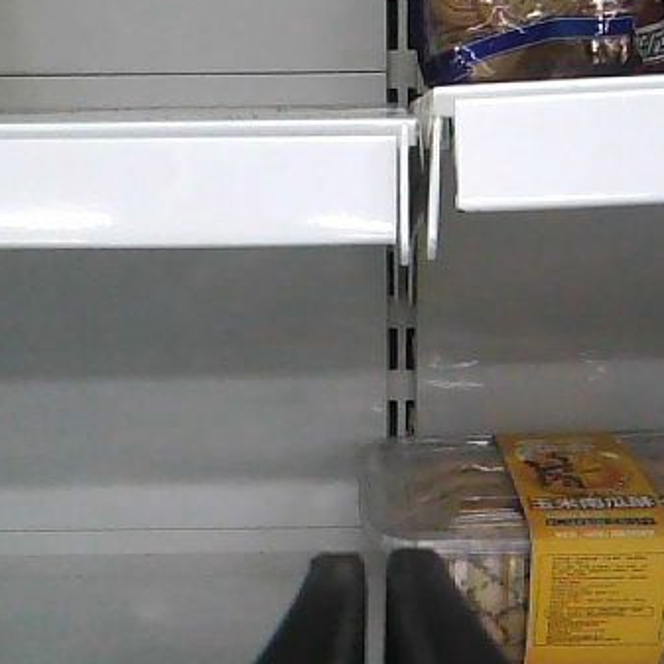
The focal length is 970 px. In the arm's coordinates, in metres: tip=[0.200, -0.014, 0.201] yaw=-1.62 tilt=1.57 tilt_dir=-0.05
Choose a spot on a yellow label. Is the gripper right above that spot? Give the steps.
Yellow label: at (599, 525)
Where the gripper would land: (374, 622)
Error right in the picture ≈ 0.113 m
Error up in the picture ≈ 0.333 m
Picture right, in the arm's axes = (cos(yaw), sin(yaw)) = (cos(-1.62), sin(-1.62)) = (-0.049, -0.999)
Picture up, in the arm's axes = (-sin(yaw), cos(yaw)) = (0.999, -0.049)
Move = error right × picture right + error up × picture up = 0.113 × (-0.049, -0.999) + 0.333 × (0.999, -0.049) = (0.327, -0.129) m
Goal = tip + move = (0.200, -0.014) + (0.327, -0.129) = (0.527, -0.143) m
Length of the move = √(0.327² + (-0.129)²) = 0.352 m
Lined up (within 0.02 m)? 0.352 ≥ 0.02, so no
